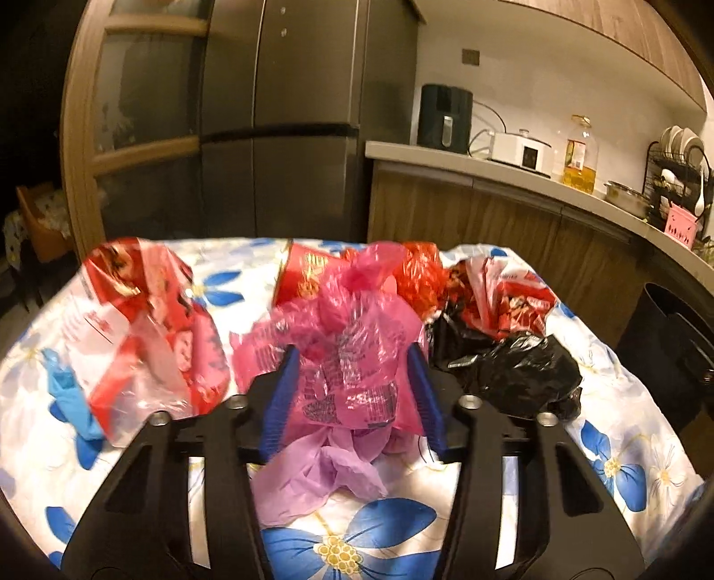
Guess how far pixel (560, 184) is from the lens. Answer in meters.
Maybe 0.564 meters.
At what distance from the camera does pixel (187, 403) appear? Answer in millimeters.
Somewhere near 109 millimeters.
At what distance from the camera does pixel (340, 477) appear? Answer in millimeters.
96 millimeters from the camera.
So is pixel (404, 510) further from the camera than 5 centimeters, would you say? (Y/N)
Y
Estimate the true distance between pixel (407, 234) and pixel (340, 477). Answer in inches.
Roughly 32.6 inches in a straight line.
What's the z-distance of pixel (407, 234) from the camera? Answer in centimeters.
That's 86.5 centimeters.
